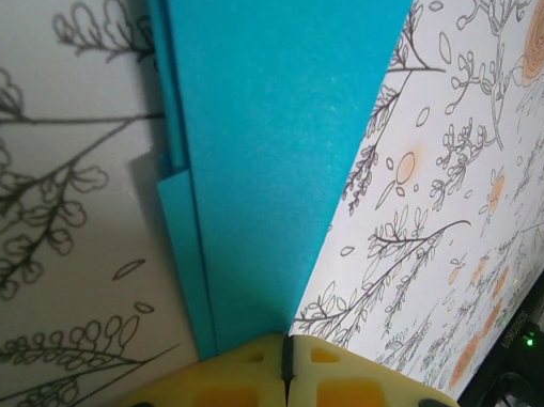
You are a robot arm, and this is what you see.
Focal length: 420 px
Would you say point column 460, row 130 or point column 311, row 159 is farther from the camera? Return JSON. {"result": "point column 460, row 130"}
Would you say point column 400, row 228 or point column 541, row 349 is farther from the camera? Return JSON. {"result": "point column 541, row 349"}
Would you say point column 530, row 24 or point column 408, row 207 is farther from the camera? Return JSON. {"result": "point column 530, row 24"}
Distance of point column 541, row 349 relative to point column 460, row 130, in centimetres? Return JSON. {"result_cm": 30.2}
